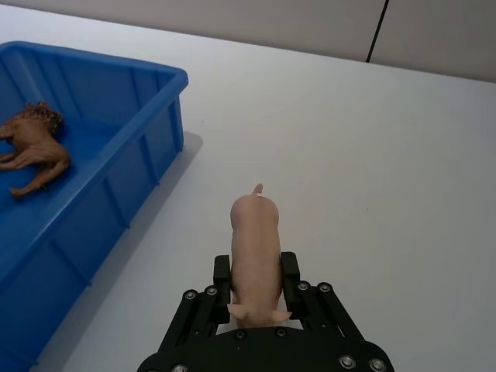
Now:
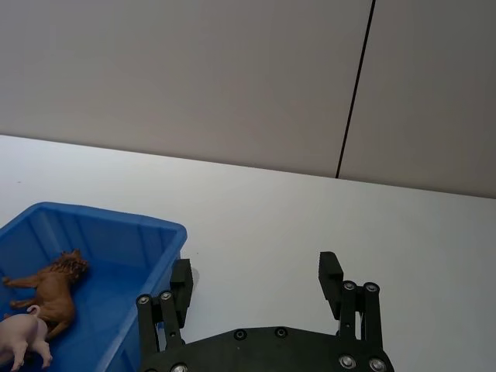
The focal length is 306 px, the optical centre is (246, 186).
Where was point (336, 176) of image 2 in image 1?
[367, 60]
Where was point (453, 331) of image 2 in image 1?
[493, 213]
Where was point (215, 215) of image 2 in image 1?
[223, 88]
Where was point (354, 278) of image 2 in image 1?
[381, 157]
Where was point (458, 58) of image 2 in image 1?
out of view
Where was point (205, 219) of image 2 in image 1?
[212, 92]
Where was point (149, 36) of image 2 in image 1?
out of view
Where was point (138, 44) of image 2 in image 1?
out of view
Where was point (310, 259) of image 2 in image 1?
[331, 136]
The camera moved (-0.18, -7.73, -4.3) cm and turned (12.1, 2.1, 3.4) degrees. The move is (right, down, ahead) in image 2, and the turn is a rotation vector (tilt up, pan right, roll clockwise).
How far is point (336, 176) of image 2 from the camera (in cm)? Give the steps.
Match in image 1: (367, 60)
Lens distortion: small
Corrected for the turn = (367, 60) rotated by (-12.1, -2.1, -3.4) degrees = (342, 126)
Parallax in y = 126 - 176 = -50 px
Pixels from centre = 126 - 186 = -60 px
Depth = (focal length * move down - pixels from centre * move ahead) / parallax = (306 * (-7.73) - (-60) * (-4.3)) / (-50) = (-2365.38 - 258) / (-50) = -2623.38 / (-50) = 52.5 cm
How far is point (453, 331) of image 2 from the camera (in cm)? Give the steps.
Match in image 1: (493, 213)
Lens distortion: small
Corrected for the turn = (493, 213) rotated by (-12.1, -2.1, -3.4) degrees = (487, 264)
Parallax in y = 264 - 331 = -67 px
Pixels from centre = 264 - 186 = 78 px
Depth = (focal length * move down - pixels from centre * move ahead) / parallax = (306 * (-7.73) - 78 * (-4.3)) / (-67) = (-2365.38 - (-335.4)) / (-67) = -2029.98 / (-67) = 30.3 cm
